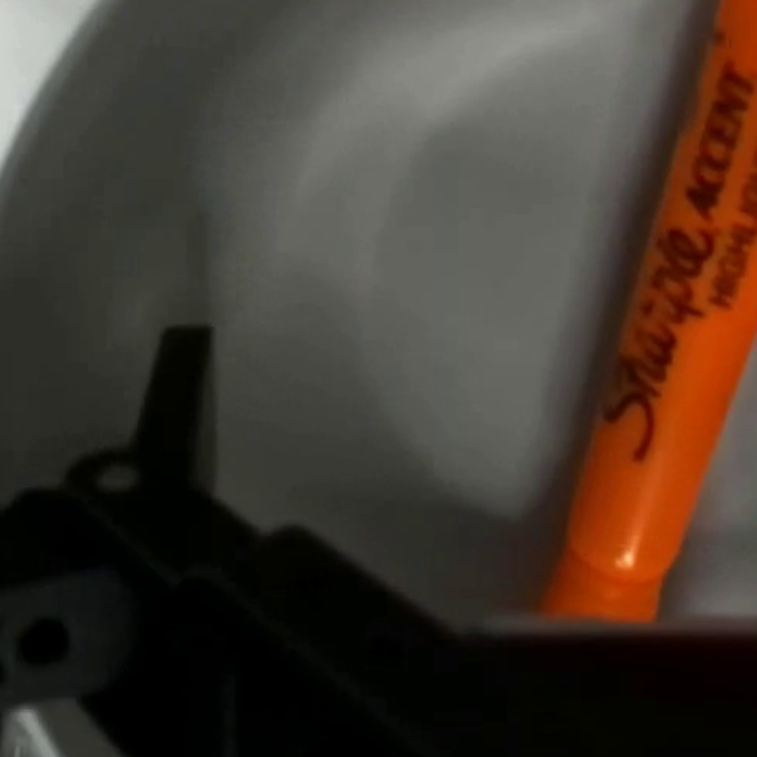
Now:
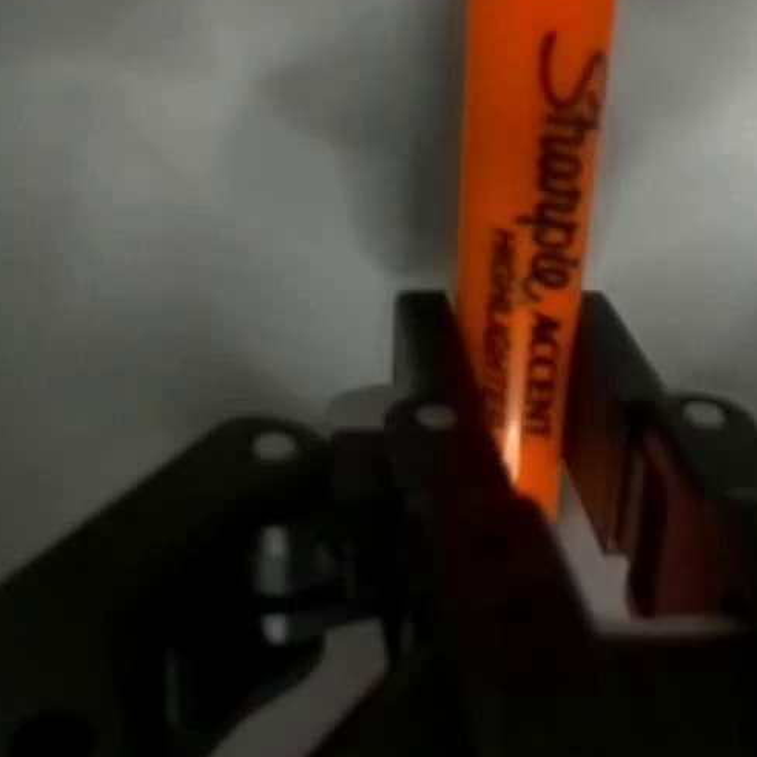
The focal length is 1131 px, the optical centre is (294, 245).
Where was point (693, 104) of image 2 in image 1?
out of view
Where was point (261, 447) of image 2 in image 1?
on the gripper
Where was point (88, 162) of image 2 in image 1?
[256, 237]
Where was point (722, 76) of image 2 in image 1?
out of view
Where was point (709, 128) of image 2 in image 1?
out of view
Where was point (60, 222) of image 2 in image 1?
[227, 299]
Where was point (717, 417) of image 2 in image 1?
on the gripper
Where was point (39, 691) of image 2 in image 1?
on the gripper
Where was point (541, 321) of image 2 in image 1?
moved
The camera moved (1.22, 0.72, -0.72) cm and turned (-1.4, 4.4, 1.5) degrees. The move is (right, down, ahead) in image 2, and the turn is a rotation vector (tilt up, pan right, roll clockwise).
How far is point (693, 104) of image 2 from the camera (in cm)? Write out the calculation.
Match in image 1: out of view, so can't triangulate
Depth by eye ≈ 17.7 cm
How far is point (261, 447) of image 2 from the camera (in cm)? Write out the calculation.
Match in image 1: it moves with the camera, so can't triangulate
Depth by eye ≈ 11.9 cm
